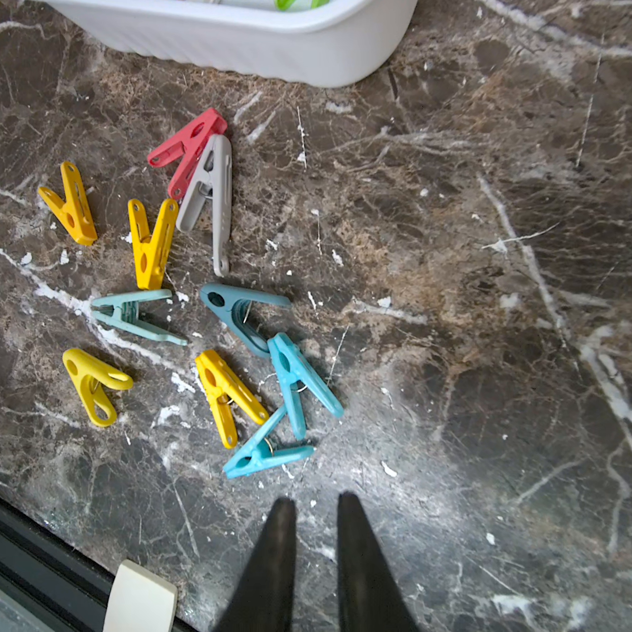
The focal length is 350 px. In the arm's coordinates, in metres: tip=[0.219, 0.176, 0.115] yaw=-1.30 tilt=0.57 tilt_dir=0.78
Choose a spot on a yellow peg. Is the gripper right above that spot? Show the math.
Yellow peg: pixel (90, 372)
Going straight down, the gripper lands at: (373, 416)
Gap right in the image ~ -0.185 m
Gap up in the image ~ 0.016 m
Image right, in the arm's axes = (cos(yaw), sin(yaw)) = (cos(-1.30), sin(-1.30)) = (0.267, -0.964)
Image up, in the arm's axes = (-sin(yaw), cos(yaw)) = (0.964, 0.267)
Move = gap right * image right + gap up * image up = -0.185 * (0.267, -0.964) + 0.016 * (0.964, 0.267) = (-0.034, 0.183) m
Goal = tip + move = (0.219, 0.176) + (-0.034, 0.183) = (0.185, 0.359) m
Distance to move = sqrt((-0.034)**2 + 0.183**2) = 0.186 m
Lined up (within 0.02 m)? 0.186 >= 0.02, so no
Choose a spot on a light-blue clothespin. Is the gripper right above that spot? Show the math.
Light-blue clothespin: pixel (255, 457)
Going straight down, the gripper lands at: (373, 416)
Gap right in the image ~ -0.066 m
Gap up in the image ~ -0.025 m
Image right, in the arm's axes = (cos(yaw), sin(yaw)) = (cos(-1.30), sin(-1.30)) = (0.267, -0.964)
Image up, in the arm's axes = (-sin(yaw), cos(yaw)) = (0.964, 0.267)
Move = gap right * image right + gap up * image up = -0.066 * (0.267, -0.964) + (-0.025) * (0.964, 0.267) = (-0.042, 0.057) m
Goal = tip + move = (0.219, 0.176) + (-0.042, 0.057) = (0.177, 0.233) m
Distance to move = sqrt((-0.042)**2 + 0.057**2) = 0.071 m
Lined up (within 0.02 m)? 0.071 >= 0.02, so no
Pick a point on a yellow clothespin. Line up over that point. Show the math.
Yellow clothespin: pixel (72, 211)
Going straight down, the gripper lands at: (373, 416)
Gap right in the image ~ -0.204 m
Gap up in the image ~ 0.118 m
Image right, in the arm's axes = (cos(yaw), sin(yaw)) = (cos(-1.30), sin(-1.30)) = (0.267, -0.964)
Image up, in the arm's axes = (-sin(yaw), cos(yaw)) = (0.964, 0.267)
Move = gap right * image right + gap up * image up = -0.204 * (0.267, -0.964) + 0.118 * (0.964, 0.267) = (0.059, 0.228) m
Goal = tip + move = (0.219, 0.176) + (0.059, 0.228) = (0.278, 0.404) m
Distance to move = sqrt(0.059**2 + 0.228**2) = 0.236 m
Lined up to begin with (within 0.02 m)? 0.236 >= 0.02, so no
